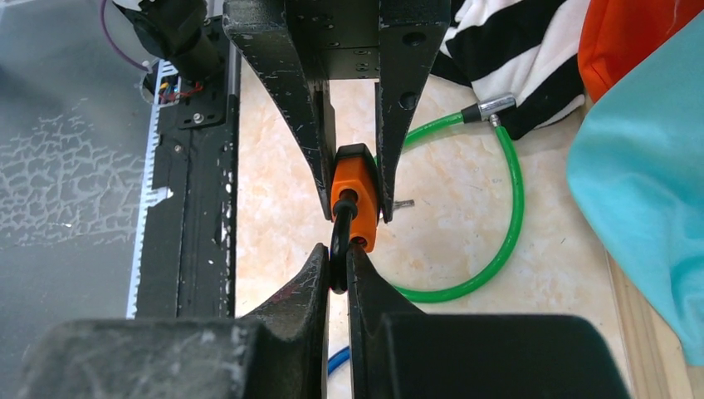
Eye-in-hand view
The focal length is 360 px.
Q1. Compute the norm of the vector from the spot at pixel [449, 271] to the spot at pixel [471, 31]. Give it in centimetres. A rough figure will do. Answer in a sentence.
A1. As the crow flies, the spot at pixel [449, 271] to the spot at pixel [471, 31] is 27 centimetres.

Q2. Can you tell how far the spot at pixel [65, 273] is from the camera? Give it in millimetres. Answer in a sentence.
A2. The spot at pixel [65, 273] lies at roughly 453 millimetres from the camera.

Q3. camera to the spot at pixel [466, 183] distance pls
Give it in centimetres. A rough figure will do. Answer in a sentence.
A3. From where the picture was taken, the spot at pixel [466, 183] is about 41 centimetres away.

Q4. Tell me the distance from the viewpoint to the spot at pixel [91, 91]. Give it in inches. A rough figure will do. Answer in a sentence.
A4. The distance between the lens and the spot at pixel [91, 91] is 22 inches.

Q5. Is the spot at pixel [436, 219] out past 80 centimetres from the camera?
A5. no

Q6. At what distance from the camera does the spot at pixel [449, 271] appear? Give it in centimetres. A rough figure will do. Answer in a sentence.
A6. The z-distance from the camera to the spot at pixel [449, 271] is 38 centimetres.

